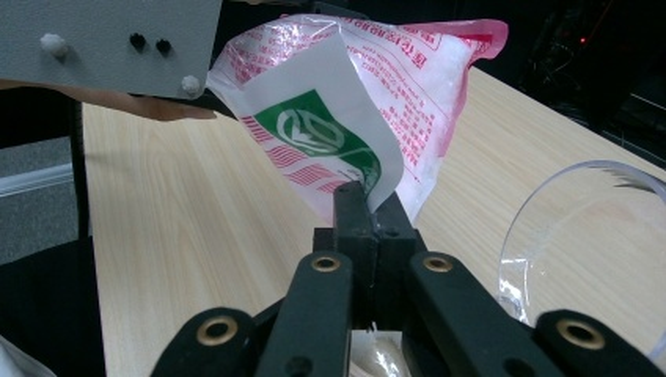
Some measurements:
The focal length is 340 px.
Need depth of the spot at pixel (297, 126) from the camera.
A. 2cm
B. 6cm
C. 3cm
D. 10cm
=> D
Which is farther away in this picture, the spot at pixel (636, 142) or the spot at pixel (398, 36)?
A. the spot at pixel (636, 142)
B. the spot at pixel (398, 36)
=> A
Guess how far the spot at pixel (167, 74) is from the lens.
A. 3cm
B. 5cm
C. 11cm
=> C
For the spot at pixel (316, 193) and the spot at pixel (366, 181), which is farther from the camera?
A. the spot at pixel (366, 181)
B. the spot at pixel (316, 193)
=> B
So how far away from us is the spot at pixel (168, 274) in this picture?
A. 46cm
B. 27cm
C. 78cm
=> B
